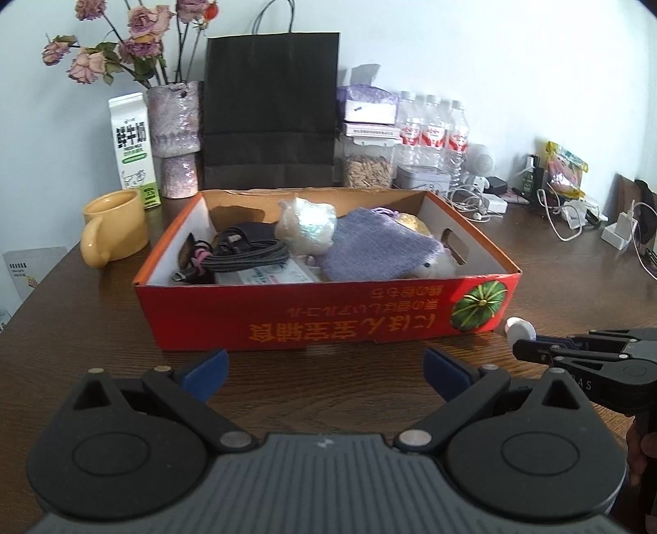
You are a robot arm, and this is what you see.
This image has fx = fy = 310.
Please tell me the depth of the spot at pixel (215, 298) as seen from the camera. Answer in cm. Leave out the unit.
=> 21.0
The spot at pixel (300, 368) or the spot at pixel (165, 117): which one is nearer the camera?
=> spot at pixel (300, 368)
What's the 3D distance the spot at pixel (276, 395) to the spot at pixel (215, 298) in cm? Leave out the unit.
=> 8.5
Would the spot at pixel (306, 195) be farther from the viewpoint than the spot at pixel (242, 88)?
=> no
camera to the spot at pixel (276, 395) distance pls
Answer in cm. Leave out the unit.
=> 21.5
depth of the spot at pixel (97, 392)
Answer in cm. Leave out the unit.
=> 7.1
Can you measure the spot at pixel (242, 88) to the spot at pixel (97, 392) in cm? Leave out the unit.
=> 56.8
